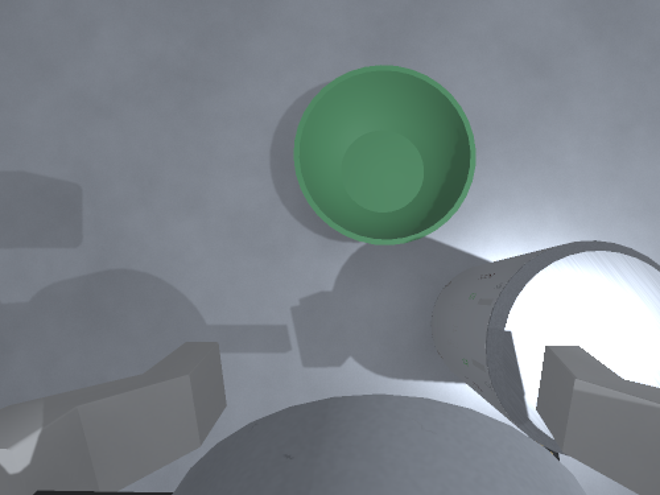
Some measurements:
- From where the camera stands, is the bowl @ (384, 155) or the can @ (564, 310) closer?
= can
- Report the point-to-point distance between the spot at pixel (655, 180) and the can @ (564, 310). I need it in cm. Just the number.
= 18.1
- How far back from the spot at pixel (602, 338) is the spot at pixel (40, 106) along the optical axis? I need it in cm. Just the number.
= 15.1
- What's the z-distance of the spot at pixel (114, 321) from the camera? I need it in cm. Just the number.
= 24.2
- Can you estimate how far the bowl @ (384, 155) is from the spot at pixel (417, 28)? I need it in cm. Just the number.
= 8.6
- Between the spot at pixel (42, 226) and the spot at pixel (114, 321), what's the distance? I need it in cm. Just the number.
= 7.2
